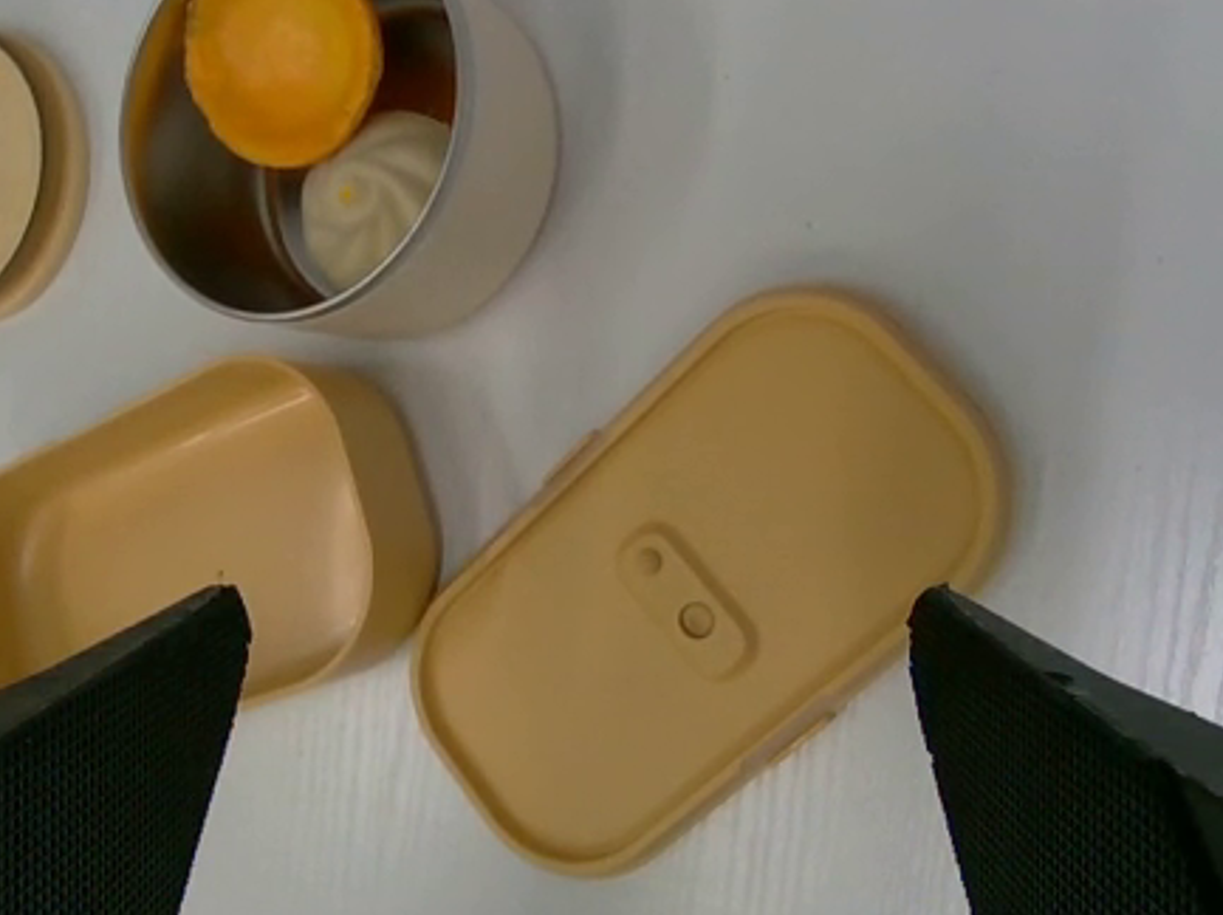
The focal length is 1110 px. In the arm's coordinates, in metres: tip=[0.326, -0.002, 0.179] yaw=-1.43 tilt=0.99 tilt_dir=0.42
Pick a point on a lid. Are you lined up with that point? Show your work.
Lid: at (721, 566)
Going straight down, the gripper lands at: (807, 563)
Error right in the image ≈ -0.023 m
Error up in the image ≈ -0.001 m
Image right, in the arm's axes = (cos(yaw), sin(yaw)) = (cos(-1.43), sin(-1.43)) = (0.140, -0.990)
Image up, in the arm's axes = (-sin(yaw), cos(yaw)) = (0.990, 0.140)
Move = error right * image right + error up * image up = -0.023 * (0.140, -0.990) + (-0.001) * (0.990, 0.140) = (-0.004, 0.023) m
New position = tip + move = (0.326, -0.002) + (-0.004, 0.023) = (0.322, 0.021) m
Length of the move = sqrt((-0.004)^2 + 0.023^2) = 0.023 m
Lined up (within 0.02 m)? 0.023 >= 0.02, so no
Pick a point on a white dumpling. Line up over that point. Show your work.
White dumpling: at (368, 190)
Going straight down, the gripper lands at: (807, 563)
Error right in the image ≈ -0.116 m
Error up in the image ≈ 0.103 m
Image right, in the arm's axes = (cos(yaw), sin(yaw)) = (cos(-1.43), sin(-1.43)) = (0.140, -0.990)
Image up, in the arm's axes = (-sin(yaw), cos(yaw)) = (0.990, 0.140)
Move = error right * image right + error up * image up = -0.116 * (0.140, -0.990) + 0.103 * (0.990, 0.140) = (0.086, 0.129) m
New position = tip + move = (0.326, -0.002) + (0.086, 0.129) = (0.412, 0.127) m
Length of the move = sqrt(0.086^2 + 0.129^2) = 0.155 m
Lined up before moving (within 0.02 m)? 0.155 >= 0.02, so no
